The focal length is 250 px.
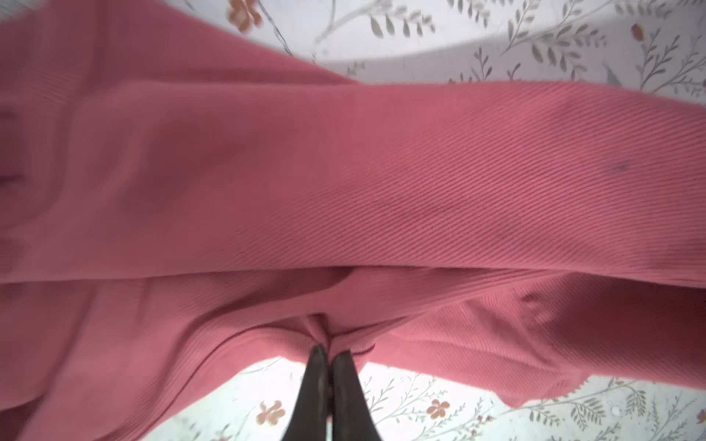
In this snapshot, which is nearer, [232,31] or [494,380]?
[232,31]

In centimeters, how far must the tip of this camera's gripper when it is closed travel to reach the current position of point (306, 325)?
3.0

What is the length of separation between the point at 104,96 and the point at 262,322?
11.7 cm

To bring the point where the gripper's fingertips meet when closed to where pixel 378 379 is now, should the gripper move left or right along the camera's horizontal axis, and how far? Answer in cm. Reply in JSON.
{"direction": "right", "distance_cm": 2.6}

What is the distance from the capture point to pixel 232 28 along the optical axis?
113mm

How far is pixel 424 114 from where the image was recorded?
0.11 m

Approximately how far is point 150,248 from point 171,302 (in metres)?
0.03

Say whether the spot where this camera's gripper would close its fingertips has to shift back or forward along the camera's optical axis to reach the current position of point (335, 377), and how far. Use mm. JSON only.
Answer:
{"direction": "back", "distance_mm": 19}

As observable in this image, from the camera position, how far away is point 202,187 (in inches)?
4.25

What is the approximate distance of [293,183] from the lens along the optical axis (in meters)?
0.11

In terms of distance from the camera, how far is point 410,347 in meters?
0.13

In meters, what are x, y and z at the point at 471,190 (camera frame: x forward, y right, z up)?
(0.099, 0.055, 0.011)

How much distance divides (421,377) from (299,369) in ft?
0.24

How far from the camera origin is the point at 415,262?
10.3 cm

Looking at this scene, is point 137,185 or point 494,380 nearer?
point 137,185

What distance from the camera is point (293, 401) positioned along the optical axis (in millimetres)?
140

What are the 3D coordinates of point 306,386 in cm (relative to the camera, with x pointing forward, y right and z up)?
(7.2, -0.8, -4.5)

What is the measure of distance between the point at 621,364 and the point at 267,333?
0.16 meters

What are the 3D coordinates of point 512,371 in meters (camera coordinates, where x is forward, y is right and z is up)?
(0.134, 0.097, -0.078)

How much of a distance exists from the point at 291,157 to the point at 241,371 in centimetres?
11.1

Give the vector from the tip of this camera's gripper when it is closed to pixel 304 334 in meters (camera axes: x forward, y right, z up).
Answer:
(0.029, -0.014, -0.003)

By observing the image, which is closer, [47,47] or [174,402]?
[47,47]

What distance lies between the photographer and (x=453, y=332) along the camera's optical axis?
4.89 inches

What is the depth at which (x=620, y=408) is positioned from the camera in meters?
0.16

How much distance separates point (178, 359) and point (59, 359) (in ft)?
0.17
